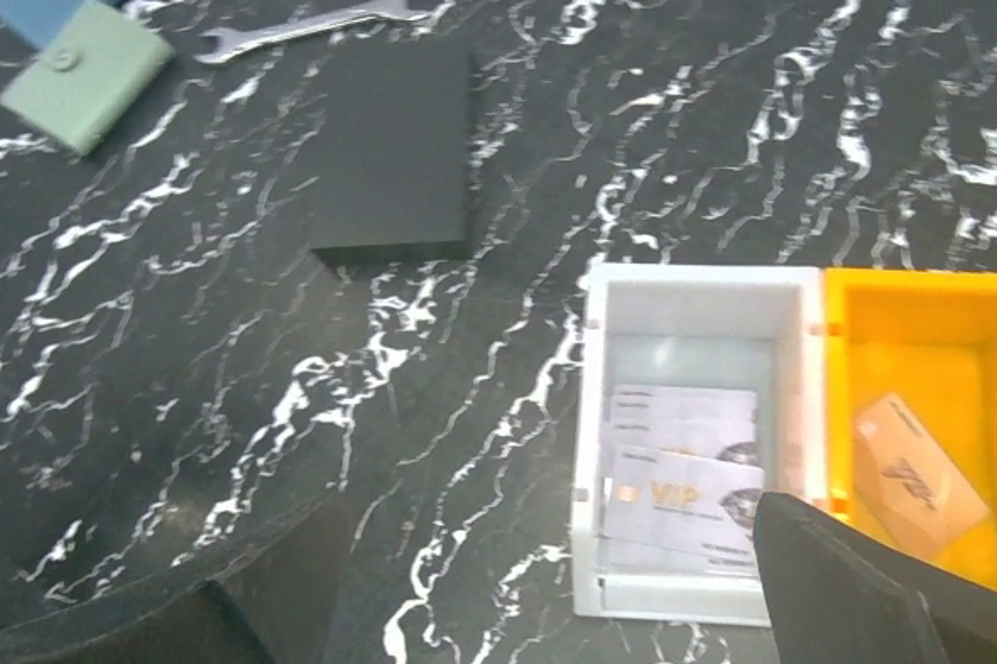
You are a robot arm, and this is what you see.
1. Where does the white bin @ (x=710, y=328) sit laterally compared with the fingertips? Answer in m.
right: 0.100
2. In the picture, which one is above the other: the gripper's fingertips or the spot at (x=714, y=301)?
the spot at (x=714, y=301)
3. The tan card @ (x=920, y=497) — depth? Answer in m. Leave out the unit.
0.411
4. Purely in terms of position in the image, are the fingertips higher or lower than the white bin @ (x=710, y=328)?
lower
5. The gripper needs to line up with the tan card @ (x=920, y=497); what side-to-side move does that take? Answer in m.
right: 0.212
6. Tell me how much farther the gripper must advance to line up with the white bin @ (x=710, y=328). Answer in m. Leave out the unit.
0.234
